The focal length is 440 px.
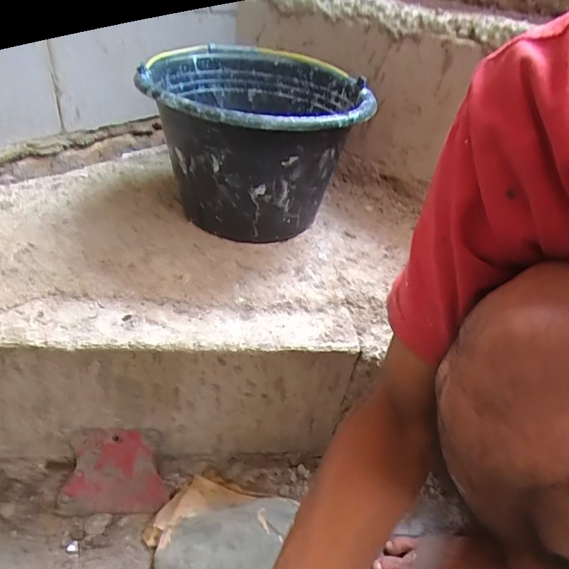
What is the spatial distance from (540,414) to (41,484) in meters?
0.57

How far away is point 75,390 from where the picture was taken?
0.48m

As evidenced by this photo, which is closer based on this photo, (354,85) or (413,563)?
(413,563)

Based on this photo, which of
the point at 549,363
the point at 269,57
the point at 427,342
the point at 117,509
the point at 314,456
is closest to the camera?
the point at 549,363

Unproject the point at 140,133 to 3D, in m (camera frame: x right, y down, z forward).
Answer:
(-0.338, -0.353, 1.028)

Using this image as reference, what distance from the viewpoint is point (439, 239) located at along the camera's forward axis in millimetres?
294

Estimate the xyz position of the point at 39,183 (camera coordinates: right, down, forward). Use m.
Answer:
(-0.383, -0.157, 0.685)

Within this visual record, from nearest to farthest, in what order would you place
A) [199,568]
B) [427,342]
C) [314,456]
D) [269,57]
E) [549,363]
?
[549,363] → [427,342] → [199,568] → [314,456] → [269,57]

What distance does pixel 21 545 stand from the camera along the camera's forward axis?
496 mm

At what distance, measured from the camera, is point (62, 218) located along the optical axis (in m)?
0.61

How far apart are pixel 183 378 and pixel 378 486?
23.2 centimetres

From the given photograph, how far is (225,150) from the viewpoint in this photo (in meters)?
0.50

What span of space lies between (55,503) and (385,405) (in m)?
0.43

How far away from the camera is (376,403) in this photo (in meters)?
0.37

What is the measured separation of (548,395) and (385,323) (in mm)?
322

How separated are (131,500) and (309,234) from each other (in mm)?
415

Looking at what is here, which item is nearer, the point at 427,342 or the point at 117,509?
the point at 427,342

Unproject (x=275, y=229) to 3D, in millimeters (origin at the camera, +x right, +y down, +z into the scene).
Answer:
(-13, -74, 594)

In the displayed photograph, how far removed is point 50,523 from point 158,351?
26.6cm

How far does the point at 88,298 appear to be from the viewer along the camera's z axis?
491mm

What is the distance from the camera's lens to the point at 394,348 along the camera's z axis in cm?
39.4

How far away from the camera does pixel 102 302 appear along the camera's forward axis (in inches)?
19.20
